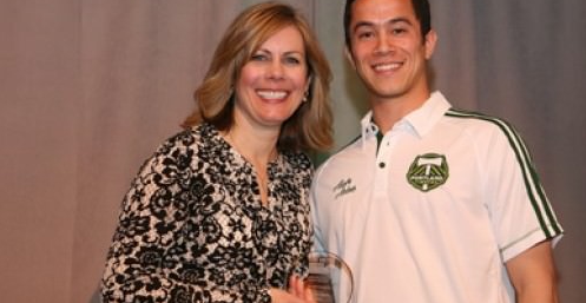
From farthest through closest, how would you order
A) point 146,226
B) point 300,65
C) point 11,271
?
1. point 11,271
2. point 300,65
3. point 146,226

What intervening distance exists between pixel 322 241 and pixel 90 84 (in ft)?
3.38

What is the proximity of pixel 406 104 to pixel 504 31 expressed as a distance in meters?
0.99

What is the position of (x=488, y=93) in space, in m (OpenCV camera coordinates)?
(0.74, -0.22, 2.70)

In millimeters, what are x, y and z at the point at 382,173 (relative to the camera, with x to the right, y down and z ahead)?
(228, 57, 1814)

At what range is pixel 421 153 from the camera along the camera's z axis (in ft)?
5.88

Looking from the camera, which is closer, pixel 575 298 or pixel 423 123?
pixel 423 123

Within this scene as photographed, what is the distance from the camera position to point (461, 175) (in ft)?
5.67

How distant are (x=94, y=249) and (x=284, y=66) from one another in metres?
1.01

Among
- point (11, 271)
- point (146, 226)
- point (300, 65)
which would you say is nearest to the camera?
point (146, 226)

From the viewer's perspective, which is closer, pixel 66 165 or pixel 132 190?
pixel 132 190

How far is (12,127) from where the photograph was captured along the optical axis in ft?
8.10

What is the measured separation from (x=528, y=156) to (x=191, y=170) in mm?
820

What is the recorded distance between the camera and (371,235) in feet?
5.82

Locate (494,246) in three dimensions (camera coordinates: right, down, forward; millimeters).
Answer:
(488, 231, 1714)

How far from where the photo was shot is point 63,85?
2.49 metres

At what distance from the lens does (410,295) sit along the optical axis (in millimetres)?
1700

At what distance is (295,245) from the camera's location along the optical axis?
71.5 inches

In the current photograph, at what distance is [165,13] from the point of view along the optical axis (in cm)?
255

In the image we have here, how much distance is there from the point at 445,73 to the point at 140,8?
44.3 inches

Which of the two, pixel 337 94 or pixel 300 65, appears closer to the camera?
pixel 300 65

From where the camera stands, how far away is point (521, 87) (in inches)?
106

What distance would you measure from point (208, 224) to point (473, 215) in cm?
64
